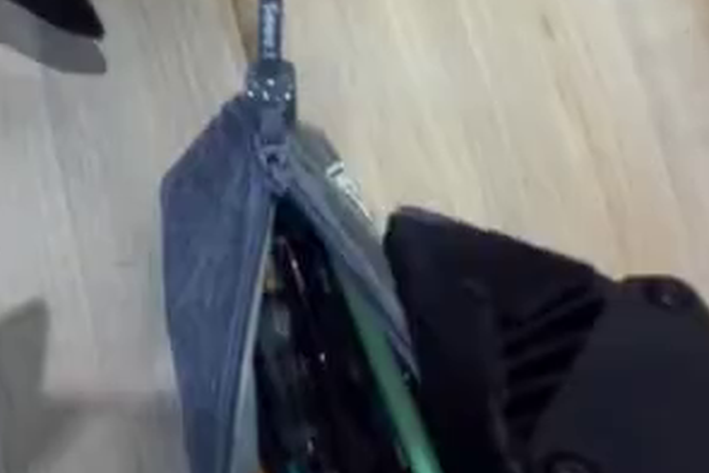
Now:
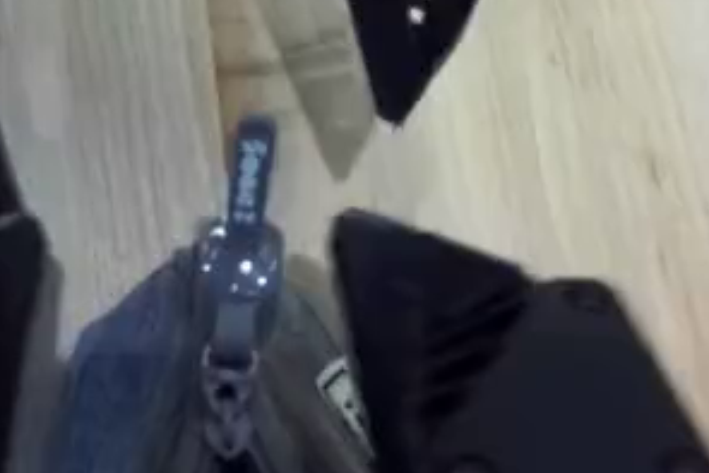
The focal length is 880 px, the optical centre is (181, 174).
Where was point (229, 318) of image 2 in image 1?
[268, 118]
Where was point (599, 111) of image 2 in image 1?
out of view
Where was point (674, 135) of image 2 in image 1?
[560, 1]
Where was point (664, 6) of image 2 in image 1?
out of view
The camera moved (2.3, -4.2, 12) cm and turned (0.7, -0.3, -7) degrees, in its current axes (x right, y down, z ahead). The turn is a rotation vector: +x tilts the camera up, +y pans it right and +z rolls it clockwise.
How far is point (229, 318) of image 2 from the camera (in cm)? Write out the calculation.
In image 1: (268, 118)
Lens distortion: small
With the camera's turn undone = (268, 118) rotated by (-0.7, 0.3, 7) degrees = (278, 140)
Parallax in y = 140 - 318 = -178 px
Pixels from centre = 140 - 174 = -34 px
Depth = (focal length * move down - pixels from centre * move ahead) / parallax = (880 * (-4.2) - (-34) * 12) / (-178) = (-3696 - (-408)) / (-178) = -3288 / (-178) = 18.5 cm
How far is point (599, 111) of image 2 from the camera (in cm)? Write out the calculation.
In image 1: out of view, so can't triangulate
Estimated depth ~ 29.8 cm
